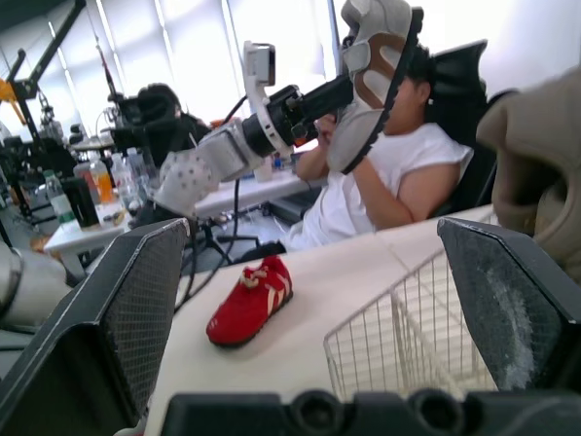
What is the depth value of pixel (526, 294)?
=> 66 millimetres.
How far does the camera sit from pixel (299, 238)?
=> 1202 millimetres.
Out of pixel (370, 335) and pixel (403, 240), which one is the farther away?
=> Pixel (403, 240).
I'd like the distance from the camera to pixel (475, 275).
=> 84 millimetres.
Let me know whether pixel (352, 22) is farther from the camera than 500 millimetres. (Y/N)
=> N.
I'd like the distance from the camera to pixel (470, 161).
=> 955 millimetres.
